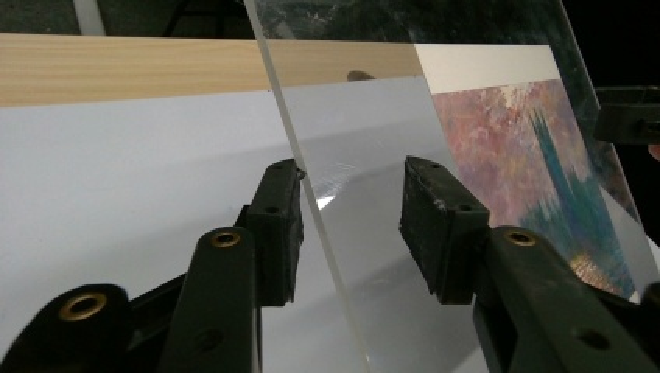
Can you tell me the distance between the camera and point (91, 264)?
18.3cm

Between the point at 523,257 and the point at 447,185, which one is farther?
the point at 447,185

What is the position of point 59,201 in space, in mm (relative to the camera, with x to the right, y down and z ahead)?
(-158, 8, 195)

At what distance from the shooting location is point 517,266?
2.50 inches

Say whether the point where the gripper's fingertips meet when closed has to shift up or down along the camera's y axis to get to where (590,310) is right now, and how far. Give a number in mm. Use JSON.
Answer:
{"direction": "down", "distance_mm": 17}

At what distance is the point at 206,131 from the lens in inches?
10.44

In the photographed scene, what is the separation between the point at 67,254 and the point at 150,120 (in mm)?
111

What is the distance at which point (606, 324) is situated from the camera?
50 millimetres

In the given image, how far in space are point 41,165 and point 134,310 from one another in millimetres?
200

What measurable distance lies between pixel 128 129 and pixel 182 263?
0.110 m

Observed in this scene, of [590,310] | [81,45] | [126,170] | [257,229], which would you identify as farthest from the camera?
[81,45]

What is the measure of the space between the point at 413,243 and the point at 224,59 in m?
0.318

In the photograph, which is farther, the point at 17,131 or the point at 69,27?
the point at 69,27

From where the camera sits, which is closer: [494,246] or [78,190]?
[494,246]

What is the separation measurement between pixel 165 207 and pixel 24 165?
3.24 inches

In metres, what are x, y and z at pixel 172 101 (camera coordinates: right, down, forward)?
(-0.126, -0.068, 0.268)

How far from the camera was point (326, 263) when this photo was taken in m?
0.237

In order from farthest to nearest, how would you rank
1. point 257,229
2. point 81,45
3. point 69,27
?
point 69,27 > point 81,45 > point 257,229

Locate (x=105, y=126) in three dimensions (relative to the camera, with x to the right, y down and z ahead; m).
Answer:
(-0.157, -0.042, 0.234)

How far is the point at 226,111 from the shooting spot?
11.23 inches

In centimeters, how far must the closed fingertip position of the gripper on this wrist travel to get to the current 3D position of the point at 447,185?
3.2

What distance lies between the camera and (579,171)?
191 mm

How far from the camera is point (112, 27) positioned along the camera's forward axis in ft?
3.743

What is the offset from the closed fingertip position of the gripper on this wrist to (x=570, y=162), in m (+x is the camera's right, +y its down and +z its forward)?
(0.125, -0.016, 0.077)

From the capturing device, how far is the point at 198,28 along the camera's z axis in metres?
1.255

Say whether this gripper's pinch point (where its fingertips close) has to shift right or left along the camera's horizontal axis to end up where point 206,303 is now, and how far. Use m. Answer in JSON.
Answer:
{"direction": "left", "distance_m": 0.030}

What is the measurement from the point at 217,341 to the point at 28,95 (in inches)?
11.43
